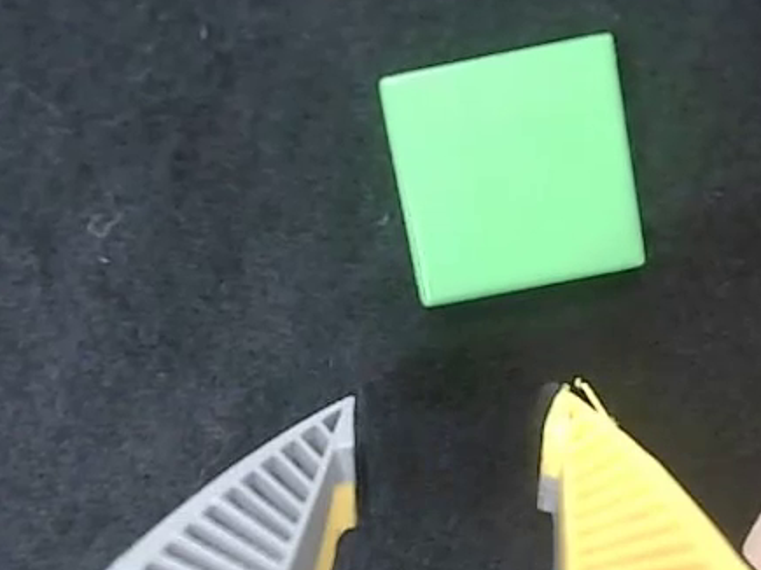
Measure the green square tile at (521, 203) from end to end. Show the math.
Real size ~ 3.5 cm
Edges: (493, 54), (538, 288)
Apparent size = sqrt((538 - 493)**2 + (288 - 54)**2) = 238 px
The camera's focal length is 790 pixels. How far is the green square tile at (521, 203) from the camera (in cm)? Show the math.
Depth = focal length * real size / apparent size = 790 * 3.5 / 238 = 11.6 cm
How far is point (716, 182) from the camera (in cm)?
12.9
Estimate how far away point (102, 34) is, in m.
0.125
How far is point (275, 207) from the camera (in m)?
0.130
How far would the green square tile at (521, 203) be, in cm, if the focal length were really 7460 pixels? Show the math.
Depth = focal length * real size / apparent size = 7460 * 3.5 / 238 = 109.7 cm
